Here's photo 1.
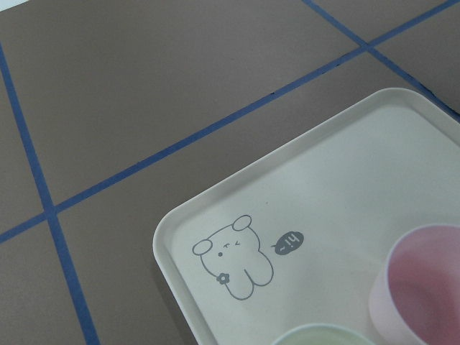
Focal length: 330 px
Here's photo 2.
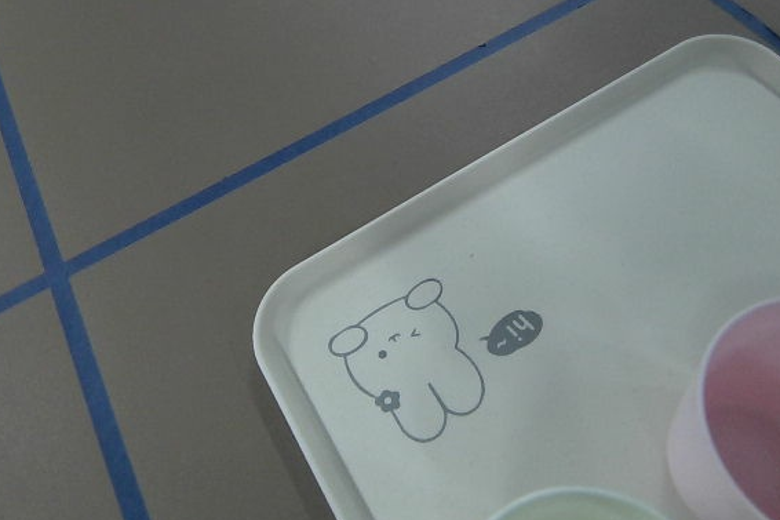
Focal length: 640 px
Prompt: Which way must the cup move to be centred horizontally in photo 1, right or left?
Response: Left.

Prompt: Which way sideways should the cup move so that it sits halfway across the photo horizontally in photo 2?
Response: Left.

